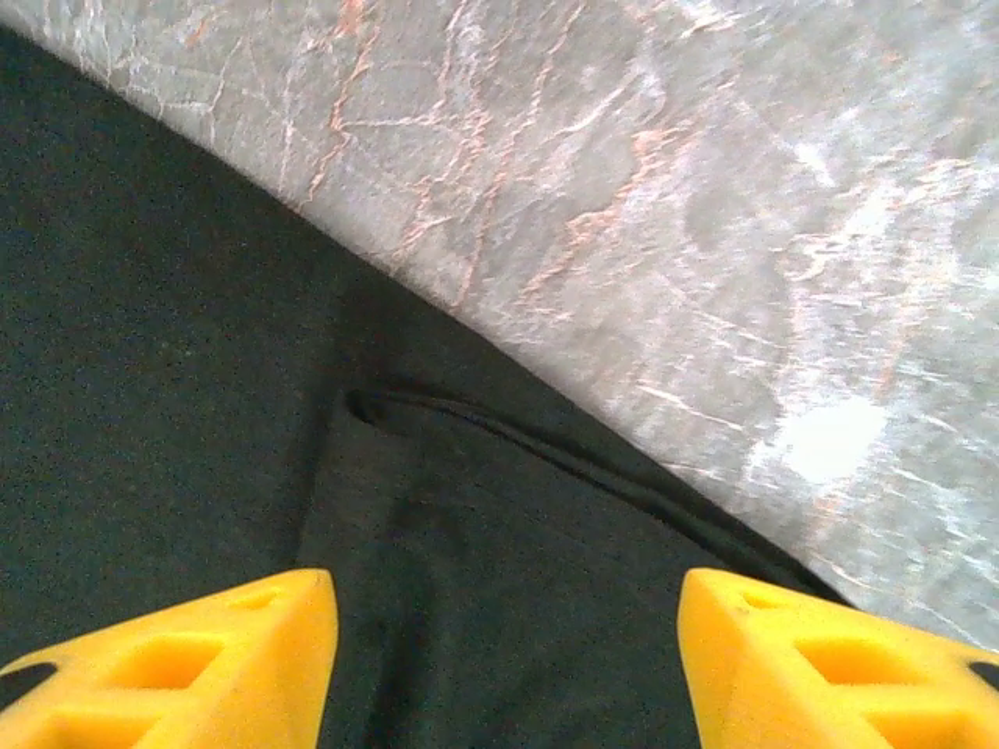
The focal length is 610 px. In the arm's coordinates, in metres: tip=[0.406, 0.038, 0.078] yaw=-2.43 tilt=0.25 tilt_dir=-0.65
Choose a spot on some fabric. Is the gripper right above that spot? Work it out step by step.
Fabric: at (234, 409)
Going straight down, the gripper lands at: (520, 460)
Offset right in the picture ≈ -0.071 m
Offset up in the picture ≈ 0.012 m
Picture right, in the arm's axes = (cos(yaw), sin(yaw)) = (cos(-2.43), sin(-2.43)) = (-0.757, -0.653)
Picture up, in the arm's axes = (-sin(yaw), cos(yaw)) = (0.653, -0.757)
Move = offset right × picture right + offset up × picture up = -0.071 × (-0.757, -0.653) + 0.012 × (0.653, -0.757) = (0.062, 0.037) m
Target = tip + move = (0.406, 0.038) + (0.062, 0.037) = (0.468, 0.075) m
Length of the move = √(0.062² + 0.037²) = 0.072 m
Lined up (within 0.02 m)? 0.072 ≥ 0.02, so no
